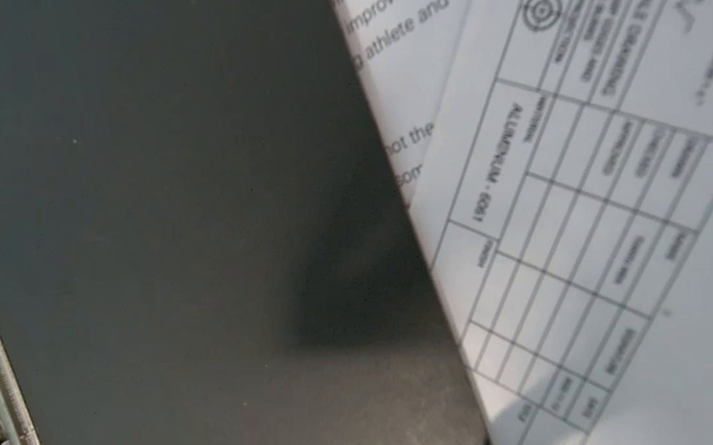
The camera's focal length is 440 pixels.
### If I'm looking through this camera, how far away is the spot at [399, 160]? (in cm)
around 9.4 centimetres

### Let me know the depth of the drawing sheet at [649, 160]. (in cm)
around 7.5 centimetres

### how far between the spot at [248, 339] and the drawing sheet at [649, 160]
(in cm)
around 9.8 centimetres

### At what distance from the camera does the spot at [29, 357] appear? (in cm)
around 17.6 centimetres

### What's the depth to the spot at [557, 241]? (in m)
around 0.083 metres

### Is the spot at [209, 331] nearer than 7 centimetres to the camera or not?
no

